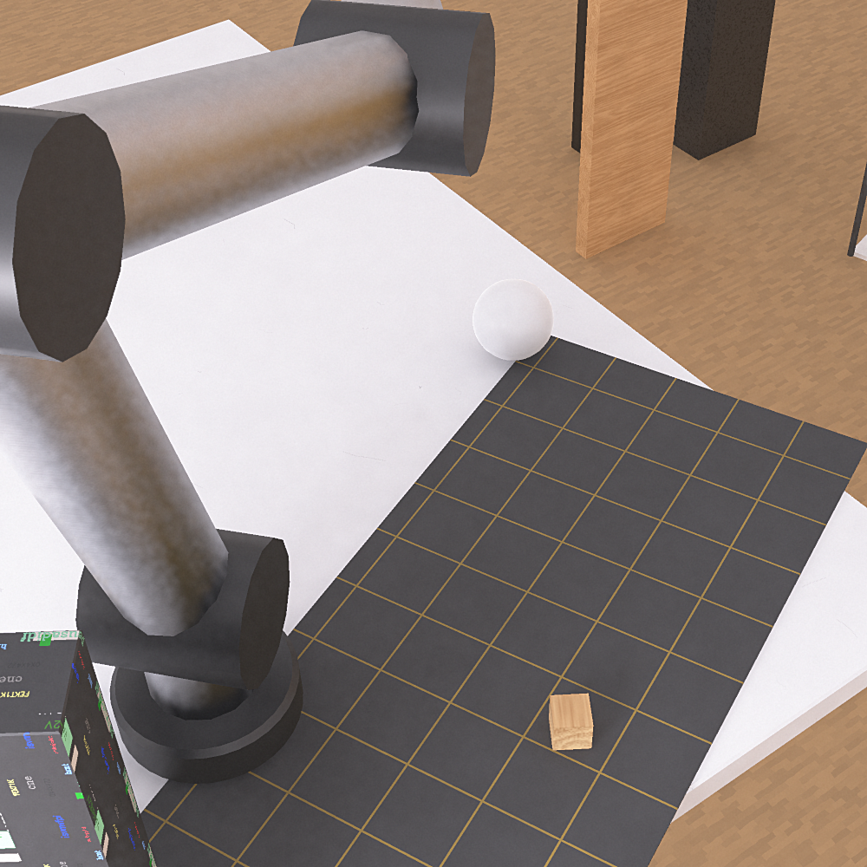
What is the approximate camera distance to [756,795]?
1.897 m

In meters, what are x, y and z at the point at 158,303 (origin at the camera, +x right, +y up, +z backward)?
(-0.243, 0.115, -1.241)

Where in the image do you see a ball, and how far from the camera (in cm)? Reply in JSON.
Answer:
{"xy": [513, 319], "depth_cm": 111.9}

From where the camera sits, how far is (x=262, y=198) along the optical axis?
66.9 centimetres

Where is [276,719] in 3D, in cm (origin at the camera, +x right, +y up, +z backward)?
(-9.8, -17.8, -87.3)

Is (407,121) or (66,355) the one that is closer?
(66,355)

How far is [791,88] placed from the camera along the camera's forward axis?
10.643 feet

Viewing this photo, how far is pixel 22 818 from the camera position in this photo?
0.589 meters

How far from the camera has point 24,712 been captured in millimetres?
555

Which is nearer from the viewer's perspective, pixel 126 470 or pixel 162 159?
pixel 162 159

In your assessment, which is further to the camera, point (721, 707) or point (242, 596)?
point (721, 707)

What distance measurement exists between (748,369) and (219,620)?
74.04 inches

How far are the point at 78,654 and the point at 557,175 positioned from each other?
100.21 inches

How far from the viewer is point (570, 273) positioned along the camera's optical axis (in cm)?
275.4

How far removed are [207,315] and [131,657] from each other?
1.543 ft

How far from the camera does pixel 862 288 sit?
2694 mm

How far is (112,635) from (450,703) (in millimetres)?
231

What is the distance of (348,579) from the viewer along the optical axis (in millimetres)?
997
